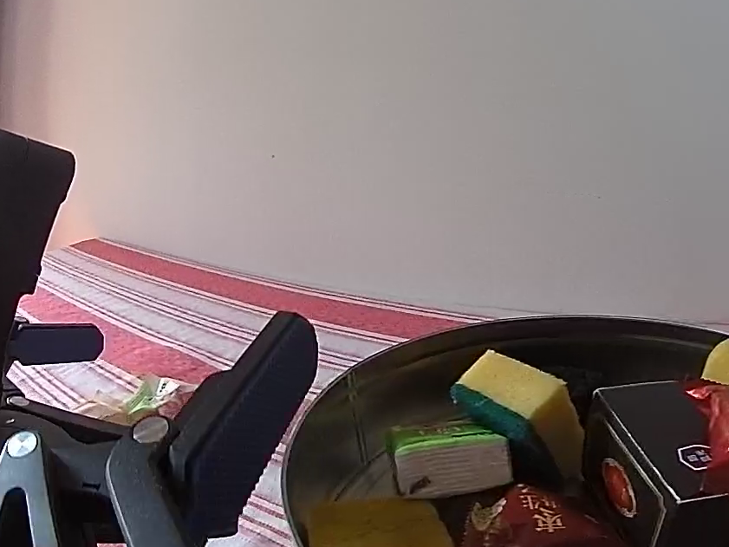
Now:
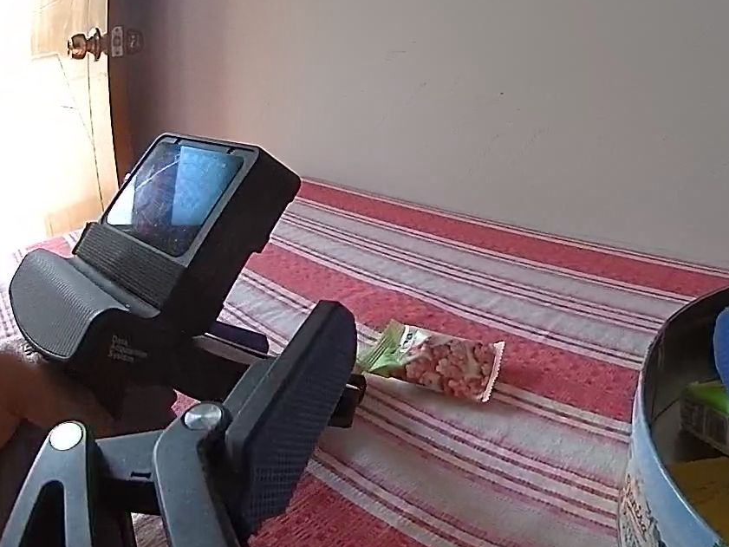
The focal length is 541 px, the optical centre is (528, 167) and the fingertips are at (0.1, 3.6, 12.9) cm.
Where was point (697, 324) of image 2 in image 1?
[403, 371]
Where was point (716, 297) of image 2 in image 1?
[408, 346]
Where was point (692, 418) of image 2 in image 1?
[393, 458]
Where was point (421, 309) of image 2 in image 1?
[187, 363]
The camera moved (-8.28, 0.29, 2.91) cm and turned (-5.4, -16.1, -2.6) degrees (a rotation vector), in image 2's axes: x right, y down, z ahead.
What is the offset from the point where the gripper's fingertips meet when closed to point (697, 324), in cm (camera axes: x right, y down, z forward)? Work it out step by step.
Same point in image 1: (403, 371)
Lens distortion: too large to triangulate
Estimated depth ≈ 25.7 cm
Right of the camera ≈ 8.6 cm
Down from the camera ≈ 7.9 cm
From the fingertips = (right, down, depth) − fingertips = (8.6, 7.9, 25.7) − (0.1, 3.6, 12.9) = (8.5, 4.3, 12.8) cm
Between the fingers? no
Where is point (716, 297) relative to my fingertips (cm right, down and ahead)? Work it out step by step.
Same point in image 1: (408, 346)
Lens distortion: too large to triangulate
Estimated depth ≈ 26.3 cm
Right of the camera ≈ 9.7 cm
Down from the camera ≈ 6.7 cm
From the fingertips = (right, down, depth) − fingertips = (9.7, 6.7, 26.3) − (0.1, 3.6, 12.9) = (9.6, 3.1, 13.4) cm
Between the fingers? no
